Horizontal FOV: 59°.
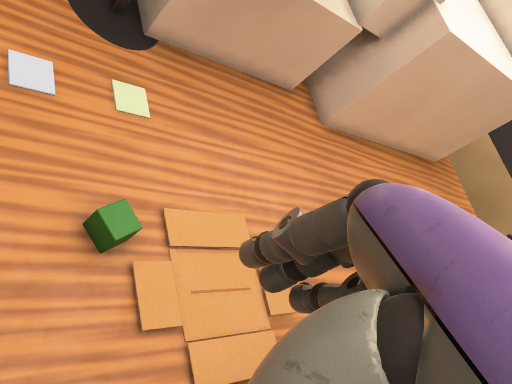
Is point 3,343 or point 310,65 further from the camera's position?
point 310,65

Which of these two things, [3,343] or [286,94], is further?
[286,94]

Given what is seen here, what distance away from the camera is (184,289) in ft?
2.06

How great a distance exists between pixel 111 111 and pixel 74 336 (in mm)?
339

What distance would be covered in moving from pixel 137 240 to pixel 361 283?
0.49 m

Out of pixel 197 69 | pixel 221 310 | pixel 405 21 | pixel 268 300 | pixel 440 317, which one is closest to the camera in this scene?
pixel 440 317

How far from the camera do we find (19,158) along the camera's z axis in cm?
55.8

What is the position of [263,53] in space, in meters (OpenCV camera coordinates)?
(0.016, -0.290, 0.951)

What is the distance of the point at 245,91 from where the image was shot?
0.96 m

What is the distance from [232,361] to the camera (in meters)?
0.62

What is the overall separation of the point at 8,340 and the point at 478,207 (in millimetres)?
3030

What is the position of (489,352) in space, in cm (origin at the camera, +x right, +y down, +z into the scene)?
(3.2, 2.2, 6.2)

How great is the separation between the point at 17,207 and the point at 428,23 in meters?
0.84

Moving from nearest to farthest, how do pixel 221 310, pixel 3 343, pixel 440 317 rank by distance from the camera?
pixel 440 317 < pixel 3 343 < pixel 221 310

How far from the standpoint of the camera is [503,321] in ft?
0.21

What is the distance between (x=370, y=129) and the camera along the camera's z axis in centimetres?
120.8

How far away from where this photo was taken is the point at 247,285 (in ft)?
2.33

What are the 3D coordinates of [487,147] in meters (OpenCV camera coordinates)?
(1.510, -0.290, 2.964)

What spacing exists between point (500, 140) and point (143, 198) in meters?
2.06

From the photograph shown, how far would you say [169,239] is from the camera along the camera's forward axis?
2.113 feet

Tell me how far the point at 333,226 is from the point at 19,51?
637 mm

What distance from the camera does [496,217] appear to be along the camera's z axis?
288.1cm

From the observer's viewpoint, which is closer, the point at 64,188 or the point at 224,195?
the point at 64,188
